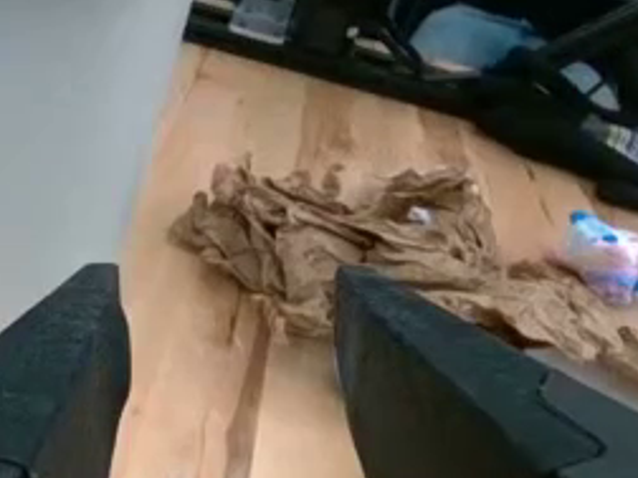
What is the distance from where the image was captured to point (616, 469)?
0.06 meters

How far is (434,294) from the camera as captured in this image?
1.180 feet

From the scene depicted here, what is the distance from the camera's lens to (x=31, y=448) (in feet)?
0.20

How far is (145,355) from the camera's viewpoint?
0.34m

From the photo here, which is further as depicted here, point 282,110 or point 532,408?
point 282,110

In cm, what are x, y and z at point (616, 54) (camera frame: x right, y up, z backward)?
(25.1, 16.1, -75.4)

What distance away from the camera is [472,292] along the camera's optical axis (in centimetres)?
36.0

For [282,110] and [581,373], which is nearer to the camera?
[581,373]

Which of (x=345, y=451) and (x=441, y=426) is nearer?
(x=441, y=426)

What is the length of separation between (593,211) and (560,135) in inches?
3.24

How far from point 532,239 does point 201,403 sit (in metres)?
0.30

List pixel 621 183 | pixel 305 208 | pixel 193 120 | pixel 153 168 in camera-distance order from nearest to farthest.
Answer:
pixel 305 208, pixel 153 168, pixel 193 120, pixel 621 183

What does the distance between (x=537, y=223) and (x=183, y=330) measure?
12.01 inches

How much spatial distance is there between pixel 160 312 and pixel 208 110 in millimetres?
245

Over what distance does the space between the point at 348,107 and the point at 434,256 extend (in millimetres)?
317

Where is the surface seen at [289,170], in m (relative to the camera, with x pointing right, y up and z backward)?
(-0.020, 0.044, -0.529)

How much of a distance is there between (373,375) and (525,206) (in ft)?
1.73

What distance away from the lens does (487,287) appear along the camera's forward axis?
367mm

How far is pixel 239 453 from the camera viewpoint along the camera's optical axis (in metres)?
0.31

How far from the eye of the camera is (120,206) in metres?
0.26

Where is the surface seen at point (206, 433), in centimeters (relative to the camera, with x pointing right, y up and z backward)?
(-4.3, -7.3, -31.4)

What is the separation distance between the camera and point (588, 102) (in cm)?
73.3

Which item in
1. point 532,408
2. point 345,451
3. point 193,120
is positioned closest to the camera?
point 532,408
